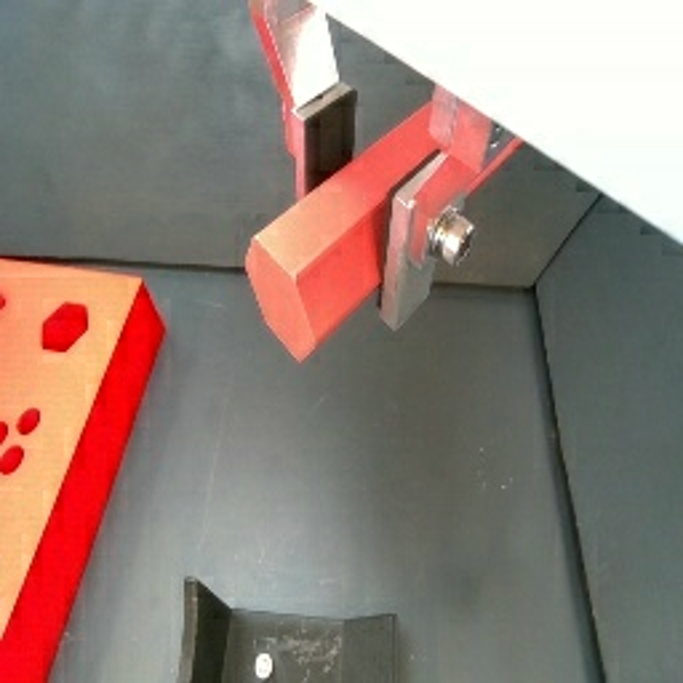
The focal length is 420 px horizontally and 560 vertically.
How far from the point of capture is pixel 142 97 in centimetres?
35.4

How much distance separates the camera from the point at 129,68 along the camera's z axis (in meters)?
0.351

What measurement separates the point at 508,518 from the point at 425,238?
21.7 cm

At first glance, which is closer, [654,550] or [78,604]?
[654,550]

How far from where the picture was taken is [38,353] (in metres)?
0.292

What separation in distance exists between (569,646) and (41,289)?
40.9 centimetres

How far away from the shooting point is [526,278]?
0.351 meters

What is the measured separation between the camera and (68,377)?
0.928 ft

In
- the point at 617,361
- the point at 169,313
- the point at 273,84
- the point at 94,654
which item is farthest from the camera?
the point at 169,313

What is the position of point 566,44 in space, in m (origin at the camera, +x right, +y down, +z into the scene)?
(0.034, -0.033, 0.061)

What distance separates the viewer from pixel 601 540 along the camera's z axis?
10.03 inches

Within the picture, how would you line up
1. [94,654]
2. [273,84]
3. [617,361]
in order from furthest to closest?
[273,84] > [617,361] > [94,654]

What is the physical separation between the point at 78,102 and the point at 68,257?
10.5cm

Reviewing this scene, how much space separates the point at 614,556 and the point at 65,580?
337 millimetres

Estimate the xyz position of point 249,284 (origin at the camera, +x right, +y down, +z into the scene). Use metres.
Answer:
(-0.075, -0.041, 0.376)

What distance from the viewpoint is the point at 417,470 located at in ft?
0.976

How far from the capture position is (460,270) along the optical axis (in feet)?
1.162

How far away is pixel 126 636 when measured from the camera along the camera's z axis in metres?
0.259

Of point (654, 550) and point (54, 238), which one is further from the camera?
point (54, 238)

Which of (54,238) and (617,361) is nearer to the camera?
(617,361)

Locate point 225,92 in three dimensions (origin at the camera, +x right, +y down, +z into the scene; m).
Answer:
(-0.090, -0.158, 0.347)

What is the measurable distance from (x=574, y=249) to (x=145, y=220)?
368mm

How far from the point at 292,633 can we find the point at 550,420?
21.5cm
